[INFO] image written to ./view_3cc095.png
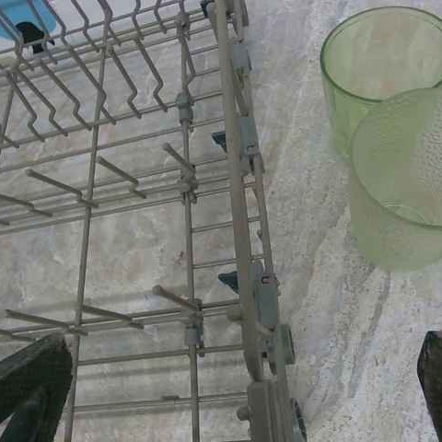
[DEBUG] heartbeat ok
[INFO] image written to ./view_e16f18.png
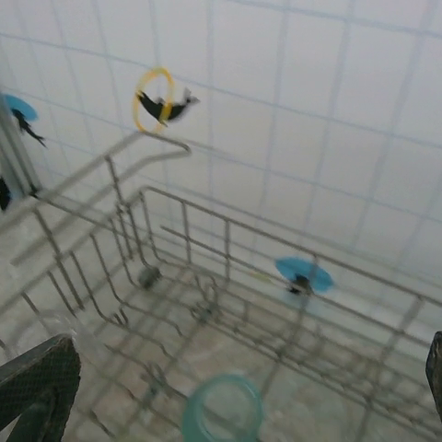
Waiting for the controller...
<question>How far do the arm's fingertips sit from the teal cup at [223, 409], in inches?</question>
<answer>8.9</answer>
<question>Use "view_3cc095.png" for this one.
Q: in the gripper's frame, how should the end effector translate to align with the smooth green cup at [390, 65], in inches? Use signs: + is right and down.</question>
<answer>[+4.5, -2.4]</answer>
